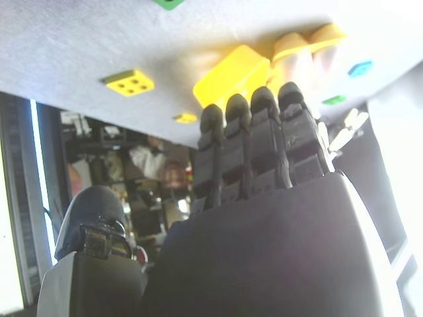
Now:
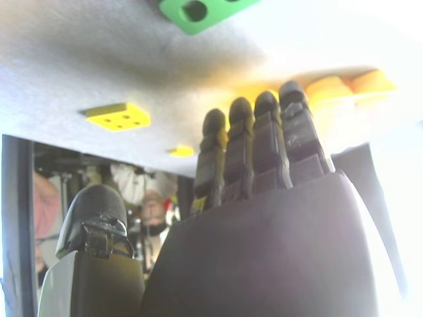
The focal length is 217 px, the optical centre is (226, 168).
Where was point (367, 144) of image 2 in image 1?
[364, 104]
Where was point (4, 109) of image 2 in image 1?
[48, 81]
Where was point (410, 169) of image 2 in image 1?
[403, 122]
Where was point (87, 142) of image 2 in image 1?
[107, 110]
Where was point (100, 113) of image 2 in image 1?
[116, 79]
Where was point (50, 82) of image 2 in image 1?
[80, 56]
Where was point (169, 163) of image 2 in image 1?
[177, 132]
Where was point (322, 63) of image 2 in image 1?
[280, 21]
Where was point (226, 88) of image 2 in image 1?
[208, 50]
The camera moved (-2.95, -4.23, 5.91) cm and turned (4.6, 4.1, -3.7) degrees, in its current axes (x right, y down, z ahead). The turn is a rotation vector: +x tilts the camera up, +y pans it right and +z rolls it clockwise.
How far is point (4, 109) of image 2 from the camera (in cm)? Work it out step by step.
Same point in image 1: (48, 81)
Lens distortion: too large to triangulate
Estimated depth ≈ 16.0 cm
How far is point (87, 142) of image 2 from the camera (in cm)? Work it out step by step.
Same point in image 1: (107, 110)
Lens distortion: small
Corrected for the turn = (107, 110) rotated by (-4.6, -4.1, 3.7) degrees = (92, 118)
Parallax in y = 118 - 142 = -24 px
Pixels from centre = 118 - 168 = -50 px
Depth = (focal length · move down - pixels from centre · move ahead) / parallax = (217 · (-4.23) - (-50) · 5.91) / (-24) = (-917.91 - (-295.5)) / (-24) = -622.41 / (-24) = 25.9 cm
